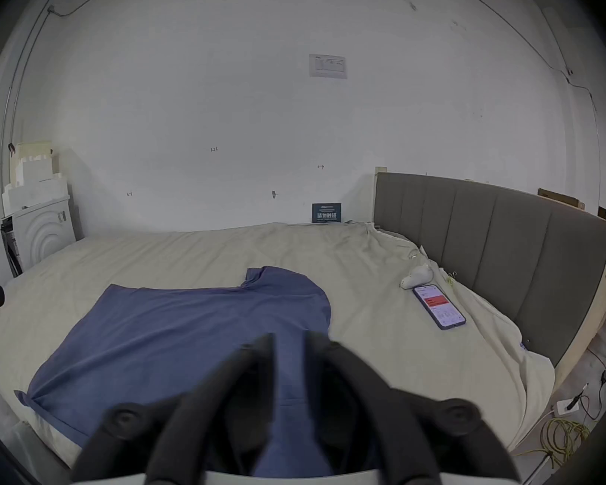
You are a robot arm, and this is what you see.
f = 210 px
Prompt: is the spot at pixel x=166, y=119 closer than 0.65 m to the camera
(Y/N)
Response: N

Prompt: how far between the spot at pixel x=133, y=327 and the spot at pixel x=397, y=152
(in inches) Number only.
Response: 58.2

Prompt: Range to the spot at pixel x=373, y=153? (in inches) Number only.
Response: 45.6

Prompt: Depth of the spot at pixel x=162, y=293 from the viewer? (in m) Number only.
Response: 0.485

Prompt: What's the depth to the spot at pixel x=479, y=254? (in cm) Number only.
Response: 42.9

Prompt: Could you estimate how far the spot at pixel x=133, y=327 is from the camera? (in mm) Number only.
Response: 350

